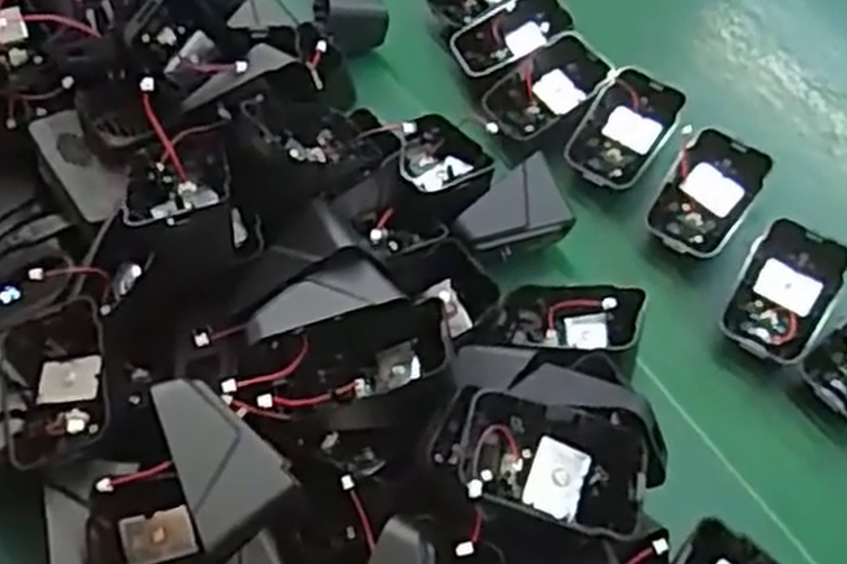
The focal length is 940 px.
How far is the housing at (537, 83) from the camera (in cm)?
53.5
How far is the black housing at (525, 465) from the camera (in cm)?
35.0
